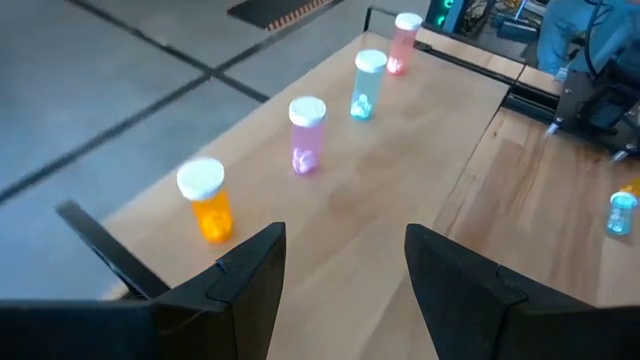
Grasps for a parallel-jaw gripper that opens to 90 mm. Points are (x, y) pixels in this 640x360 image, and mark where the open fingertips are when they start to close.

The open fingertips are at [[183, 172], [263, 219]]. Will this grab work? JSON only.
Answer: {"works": true}

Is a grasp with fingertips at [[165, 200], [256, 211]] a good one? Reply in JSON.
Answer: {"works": true}

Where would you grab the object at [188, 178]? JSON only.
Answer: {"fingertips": [[172, 218], [247, 193]]}

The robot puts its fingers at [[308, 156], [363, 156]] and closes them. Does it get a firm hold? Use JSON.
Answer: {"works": false, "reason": "finger_hits_object"}

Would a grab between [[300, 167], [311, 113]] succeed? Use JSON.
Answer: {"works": true}

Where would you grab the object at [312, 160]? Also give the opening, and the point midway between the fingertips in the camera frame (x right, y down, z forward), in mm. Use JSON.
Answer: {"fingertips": [[277, 136], [337, 140]], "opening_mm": 47, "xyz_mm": [-11, -35, 254]}

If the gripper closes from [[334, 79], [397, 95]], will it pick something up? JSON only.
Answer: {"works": true}

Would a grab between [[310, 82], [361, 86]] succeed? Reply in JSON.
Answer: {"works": false, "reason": "finger_hits_object"}

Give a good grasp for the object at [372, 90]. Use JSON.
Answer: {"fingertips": [[340, 83], [390, 88]]}

